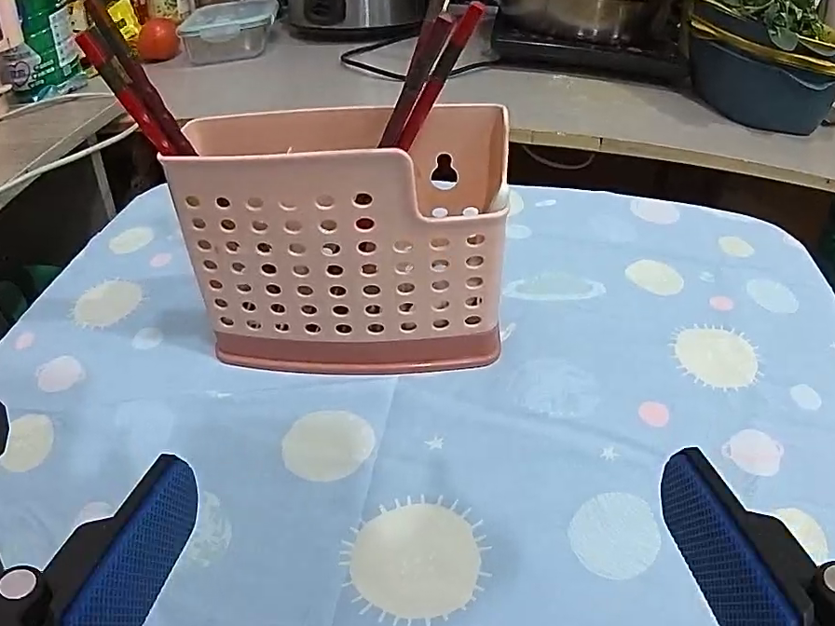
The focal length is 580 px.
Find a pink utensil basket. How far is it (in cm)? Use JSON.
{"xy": [335, 251], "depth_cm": 30.4}
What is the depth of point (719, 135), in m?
0.60
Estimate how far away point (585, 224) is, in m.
0.49
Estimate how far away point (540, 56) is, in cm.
73.0
